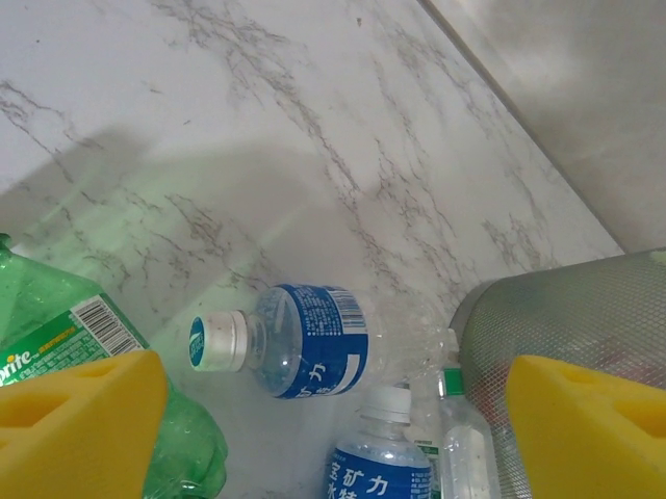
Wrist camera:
Question: Estimate how far from the lens the Sprite bottle at (62, 333) is. Use millimeters. Roughly is fine. Don't use digits.
Answer: one hundred fifty-three millimetres

Question: Estimate how far from the lens pixel (373, 202) is. Use millimeters. Roughly is fine. Don't use digits.
Answer: three hundred thirty-six millimetres

Question: Estimate how far from the lens pixel (215, 256) is. Use millimeters. Roughly is fine. Don't use digits.
Answer: two hundred fifty-two millimetres

Question: Estimate how far from the lens pixel (516, 126) is. Use millimeters. Roughly is fine. Don't use digits.
Answer: four hundred ninety-six millimetres

